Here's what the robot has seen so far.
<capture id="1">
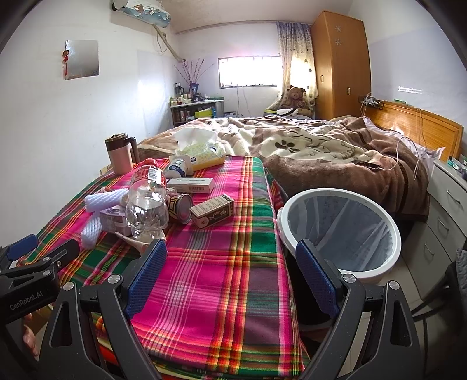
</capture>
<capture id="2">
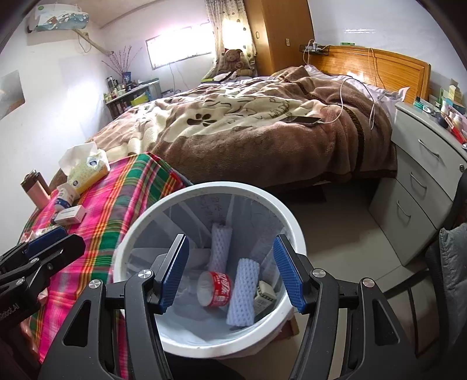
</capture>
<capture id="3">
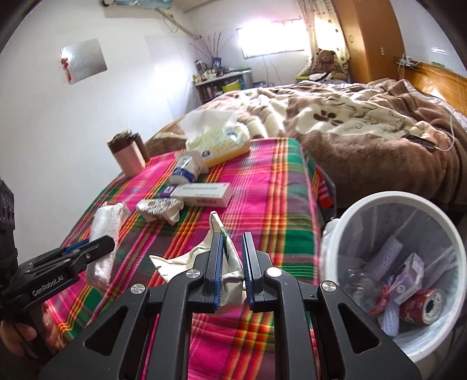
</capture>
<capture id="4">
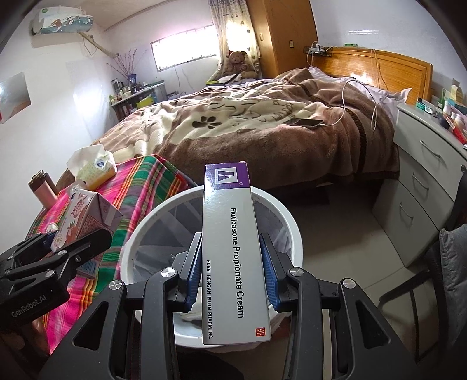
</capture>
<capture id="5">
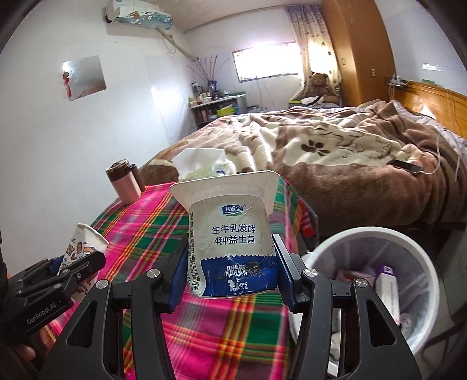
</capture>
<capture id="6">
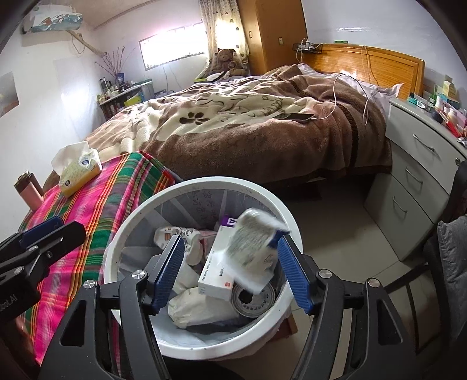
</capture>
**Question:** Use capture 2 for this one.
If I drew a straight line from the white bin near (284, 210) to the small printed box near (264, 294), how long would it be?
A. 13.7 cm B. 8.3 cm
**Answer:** A.

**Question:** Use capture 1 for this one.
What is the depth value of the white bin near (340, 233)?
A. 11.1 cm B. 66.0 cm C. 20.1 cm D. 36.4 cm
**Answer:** D.

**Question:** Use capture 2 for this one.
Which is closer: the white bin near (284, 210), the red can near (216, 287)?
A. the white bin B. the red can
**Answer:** A.

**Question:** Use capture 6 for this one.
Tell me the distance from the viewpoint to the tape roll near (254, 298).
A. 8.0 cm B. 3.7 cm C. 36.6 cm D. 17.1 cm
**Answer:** D.

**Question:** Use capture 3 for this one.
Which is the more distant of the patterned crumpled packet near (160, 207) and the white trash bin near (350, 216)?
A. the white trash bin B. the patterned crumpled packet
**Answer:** B.

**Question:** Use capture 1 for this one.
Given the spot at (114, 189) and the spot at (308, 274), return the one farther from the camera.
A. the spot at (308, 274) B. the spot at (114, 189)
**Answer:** B.

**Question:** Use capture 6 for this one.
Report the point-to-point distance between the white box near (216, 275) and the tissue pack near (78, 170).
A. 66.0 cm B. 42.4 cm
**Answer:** B.

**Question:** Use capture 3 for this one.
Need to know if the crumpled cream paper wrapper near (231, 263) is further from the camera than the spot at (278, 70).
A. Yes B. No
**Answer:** B.

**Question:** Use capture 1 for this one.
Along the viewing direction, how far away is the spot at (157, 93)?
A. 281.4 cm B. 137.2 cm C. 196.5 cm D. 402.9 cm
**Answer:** C.

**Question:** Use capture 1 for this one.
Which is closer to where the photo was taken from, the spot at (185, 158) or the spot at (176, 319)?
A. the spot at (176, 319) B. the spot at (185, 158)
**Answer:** A.

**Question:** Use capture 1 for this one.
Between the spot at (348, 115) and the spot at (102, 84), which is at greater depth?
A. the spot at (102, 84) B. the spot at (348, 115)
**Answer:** B.

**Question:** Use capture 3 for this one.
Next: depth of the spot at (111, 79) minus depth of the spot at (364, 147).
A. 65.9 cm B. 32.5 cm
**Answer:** A.

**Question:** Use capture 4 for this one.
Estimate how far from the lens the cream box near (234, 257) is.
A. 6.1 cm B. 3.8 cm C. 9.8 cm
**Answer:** C.

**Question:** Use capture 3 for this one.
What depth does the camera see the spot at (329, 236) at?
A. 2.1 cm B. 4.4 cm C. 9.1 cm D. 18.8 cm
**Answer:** D.

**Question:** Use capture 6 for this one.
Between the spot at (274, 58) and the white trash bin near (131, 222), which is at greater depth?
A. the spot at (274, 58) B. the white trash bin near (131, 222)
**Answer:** A.

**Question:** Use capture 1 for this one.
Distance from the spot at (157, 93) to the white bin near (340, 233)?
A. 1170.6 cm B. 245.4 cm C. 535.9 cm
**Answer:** B.

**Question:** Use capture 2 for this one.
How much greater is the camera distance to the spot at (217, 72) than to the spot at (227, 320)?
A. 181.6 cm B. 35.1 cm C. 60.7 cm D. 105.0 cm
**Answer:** A.

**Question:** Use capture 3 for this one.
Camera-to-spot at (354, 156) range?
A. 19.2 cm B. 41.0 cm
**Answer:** B.

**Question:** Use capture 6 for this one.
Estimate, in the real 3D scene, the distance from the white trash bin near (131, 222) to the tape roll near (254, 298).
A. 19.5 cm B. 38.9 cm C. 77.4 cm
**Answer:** A.

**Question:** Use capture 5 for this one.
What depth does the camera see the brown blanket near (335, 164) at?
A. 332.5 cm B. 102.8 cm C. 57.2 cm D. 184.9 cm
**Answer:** C.

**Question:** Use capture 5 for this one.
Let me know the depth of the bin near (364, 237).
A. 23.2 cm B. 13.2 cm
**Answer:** A.

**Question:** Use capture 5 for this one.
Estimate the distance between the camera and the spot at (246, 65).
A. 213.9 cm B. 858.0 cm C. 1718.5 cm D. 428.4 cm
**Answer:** A.

